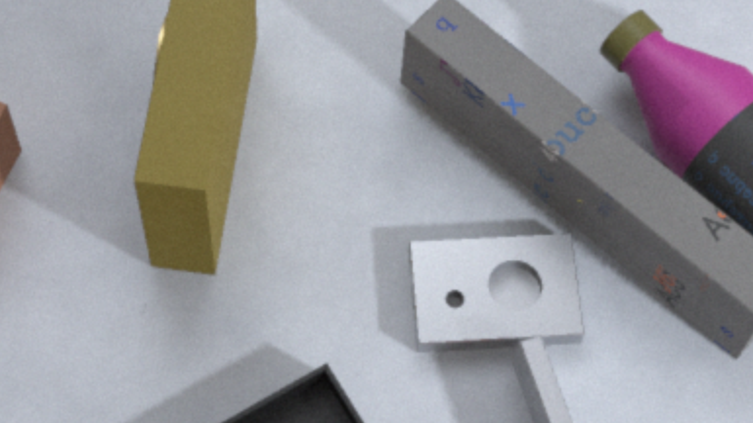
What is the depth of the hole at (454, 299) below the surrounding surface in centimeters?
0.9

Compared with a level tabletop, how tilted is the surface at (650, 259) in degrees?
90

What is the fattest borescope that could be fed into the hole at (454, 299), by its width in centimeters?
0.9

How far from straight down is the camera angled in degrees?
23

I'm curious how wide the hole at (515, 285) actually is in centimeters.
2.5

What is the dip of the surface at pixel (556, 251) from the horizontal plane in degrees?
0

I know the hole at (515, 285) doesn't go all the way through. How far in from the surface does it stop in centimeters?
0.8

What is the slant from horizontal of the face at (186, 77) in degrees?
0

